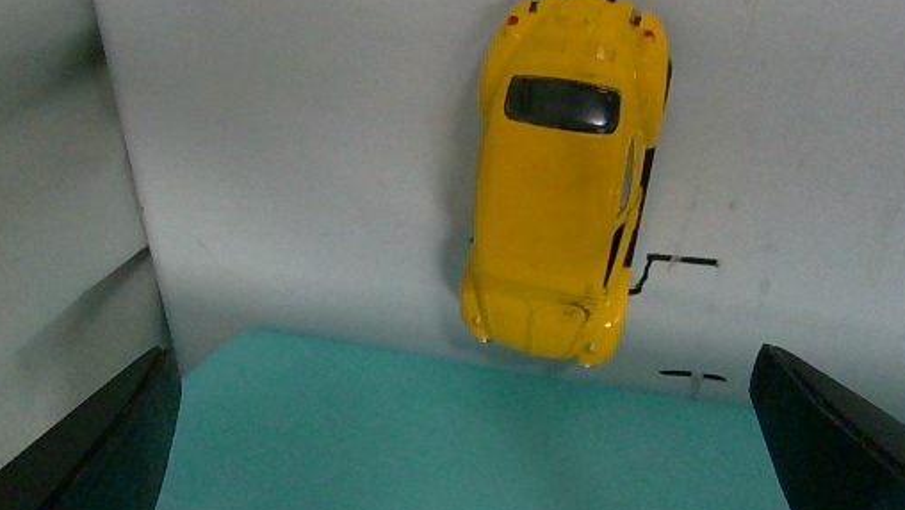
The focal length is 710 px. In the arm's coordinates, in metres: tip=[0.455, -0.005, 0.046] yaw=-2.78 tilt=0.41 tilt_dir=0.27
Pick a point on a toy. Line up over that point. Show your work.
Toy: pixel (578, 68)
Where the gripper would land: (561, 151)
Error right in the image ≈ 0.000 m
Error up in the image ≈ 0.017 m
Image right, in the arm's axes = (cos(yaw), sin(yaw)) = (cos(-2.78), sin(-2.78)) = (-0.935, -0.354)
Image up, in the arm's axes = (-sin(yaw), cos(yaw)) = (0.354, -0.935)
Move = error right × image right + error up × image up = 0.000 × (-0.935, -0.354) + 0.017 × (0.354, -0.935) = (0.006, -0.016) m
Goal = tip + move = (0.455, -0.005) + (0.006, -0.016) = (0.461, -0.021) m
Distance to move = √(0.006² + (-0.016)²) = 0.017 m
Already lined up (within 0.02 m)? 0.017 < 0.02, so yes
